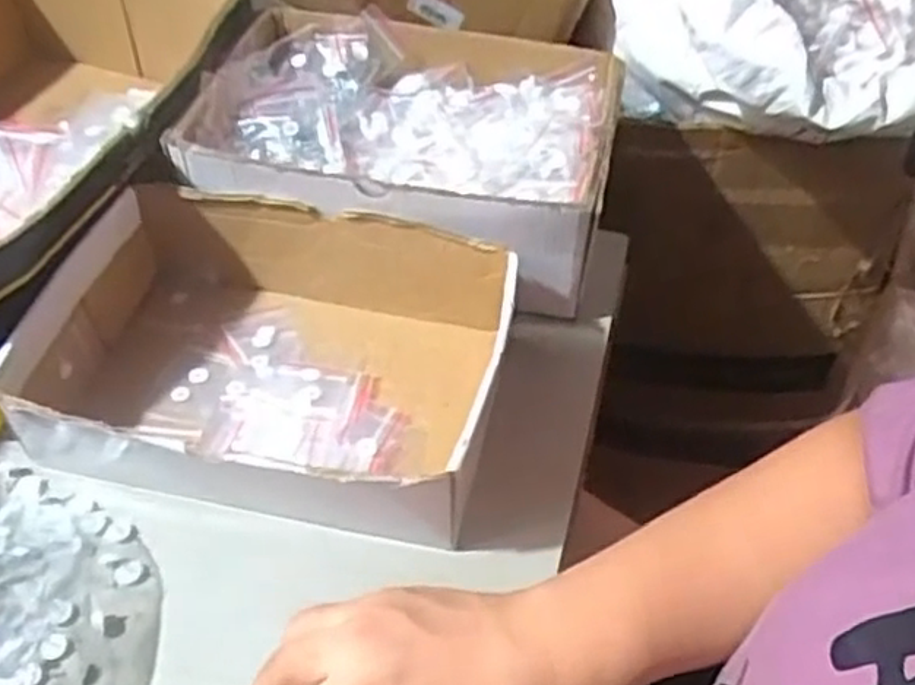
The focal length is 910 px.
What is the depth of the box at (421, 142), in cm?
59.7
